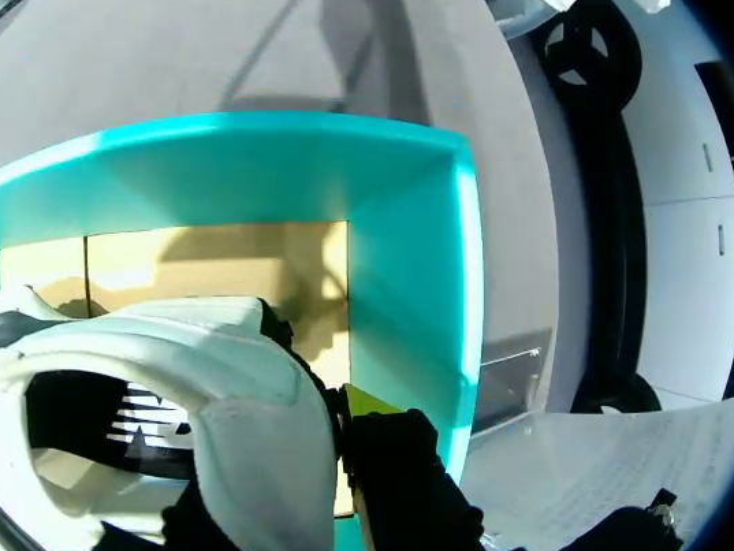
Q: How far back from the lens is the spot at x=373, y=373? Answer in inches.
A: Maybe 6.6in.
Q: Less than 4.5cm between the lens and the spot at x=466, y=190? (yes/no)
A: no
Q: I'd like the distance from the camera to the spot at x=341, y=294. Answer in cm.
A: Approximately 21.3cm.
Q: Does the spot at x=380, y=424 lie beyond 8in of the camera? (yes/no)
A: no
